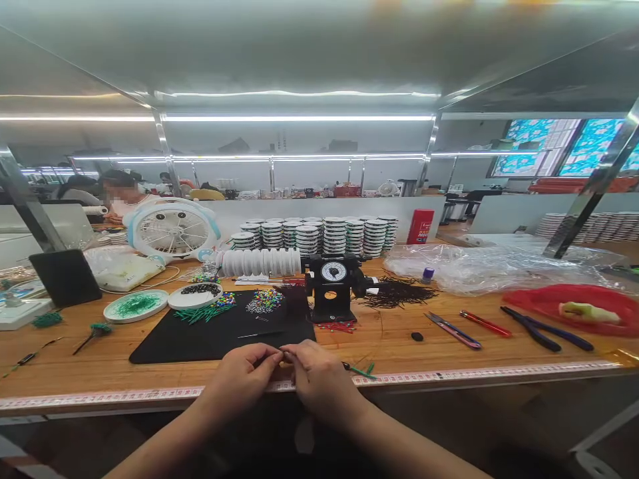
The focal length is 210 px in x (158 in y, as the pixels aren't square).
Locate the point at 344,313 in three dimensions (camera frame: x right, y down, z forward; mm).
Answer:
(49, 201, 442)

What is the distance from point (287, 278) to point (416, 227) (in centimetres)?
57.9

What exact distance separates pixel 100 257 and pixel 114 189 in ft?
3.274

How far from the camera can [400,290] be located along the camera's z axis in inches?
22.43

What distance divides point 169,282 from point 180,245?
0.235 m

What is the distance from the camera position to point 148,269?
55.8 cm

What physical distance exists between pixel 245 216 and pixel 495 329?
0.787 meters

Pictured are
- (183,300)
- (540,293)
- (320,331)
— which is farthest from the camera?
(540,293)

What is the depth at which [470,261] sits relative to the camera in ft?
1.814

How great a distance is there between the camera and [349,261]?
16.46 inches

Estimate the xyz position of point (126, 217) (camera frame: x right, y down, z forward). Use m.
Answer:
(-0.568, -0.084, 0.553)

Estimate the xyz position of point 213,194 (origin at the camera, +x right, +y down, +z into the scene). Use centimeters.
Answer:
(-117.2, -65.9, 216.9)

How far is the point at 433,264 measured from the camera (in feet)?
2.089

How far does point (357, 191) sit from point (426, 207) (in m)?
2.571

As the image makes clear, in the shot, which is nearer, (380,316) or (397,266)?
(380,316)

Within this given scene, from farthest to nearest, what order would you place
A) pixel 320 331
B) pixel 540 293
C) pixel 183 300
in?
pixel 540 293
pixel 183 300
pixel 320 331

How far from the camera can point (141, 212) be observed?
0.553 meters

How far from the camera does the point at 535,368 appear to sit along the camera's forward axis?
0.359 metres

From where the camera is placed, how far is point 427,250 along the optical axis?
67.4 centimetres

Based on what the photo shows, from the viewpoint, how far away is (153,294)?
479 mm

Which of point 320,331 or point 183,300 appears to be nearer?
point 320,331

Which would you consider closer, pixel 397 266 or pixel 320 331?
pixel 320 331

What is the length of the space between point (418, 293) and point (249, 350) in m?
0.441
